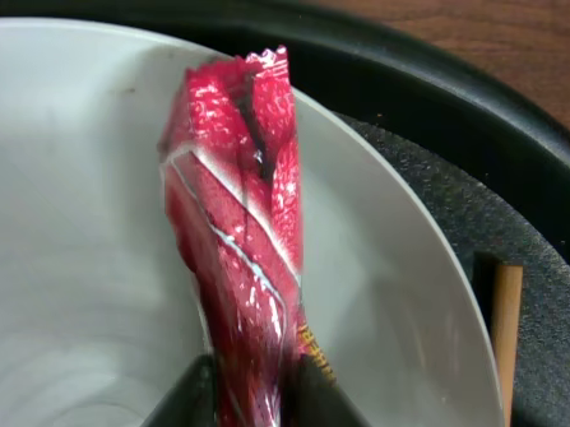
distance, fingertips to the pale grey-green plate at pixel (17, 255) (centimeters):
6.1
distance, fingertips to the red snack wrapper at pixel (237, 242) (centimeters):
3.6
